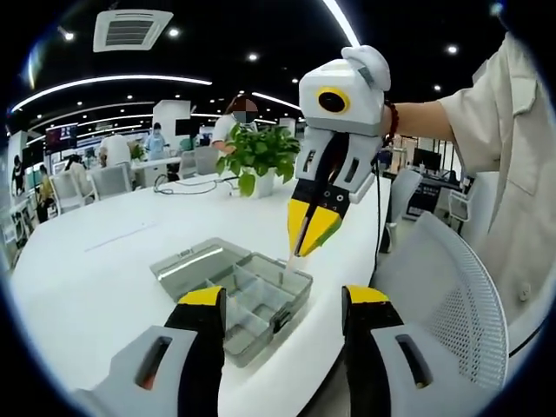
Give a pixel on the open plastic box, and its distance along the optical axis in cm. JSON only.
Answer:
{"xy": [261, 324], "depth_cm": 17.2}

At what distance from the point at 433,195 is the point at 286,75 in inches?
171.54

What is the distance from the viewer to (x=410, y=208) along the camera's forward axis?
2.504 meters

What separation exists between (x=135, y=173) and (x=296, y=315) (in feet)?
10.599

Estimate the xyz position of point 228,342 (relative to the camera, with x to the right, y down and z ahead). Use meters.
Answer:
(-0.069, 0.172, 0.179)

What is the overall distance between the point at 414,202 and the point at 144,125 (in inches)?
295.23

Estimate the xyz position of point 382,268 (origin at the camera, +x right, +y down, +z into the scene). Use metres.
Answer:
(0.195, 0.117, 0.303)

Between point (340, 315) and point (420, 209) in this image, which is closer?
point (340, 315)

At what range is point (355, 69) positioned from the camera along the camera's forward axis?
107 mm

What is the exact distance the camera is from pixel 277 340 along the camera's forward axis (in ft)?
0.631

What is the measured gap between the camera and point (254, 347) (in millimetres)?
152

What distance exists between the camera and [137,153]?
2.296 m

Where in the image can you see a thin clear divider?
(293, 261)

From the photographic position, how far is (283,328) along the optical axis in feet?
0.690

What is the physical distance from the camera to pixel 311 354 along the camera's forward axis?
0.562ft

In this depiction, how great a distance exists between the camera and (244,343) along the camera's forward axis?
18.2cm

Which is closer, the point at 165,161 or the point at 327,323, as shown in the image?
the point at 327,323

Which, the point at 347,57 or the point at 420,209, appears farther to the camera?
the point at 420,209

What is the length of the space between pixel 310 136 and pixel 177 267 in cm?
29.4
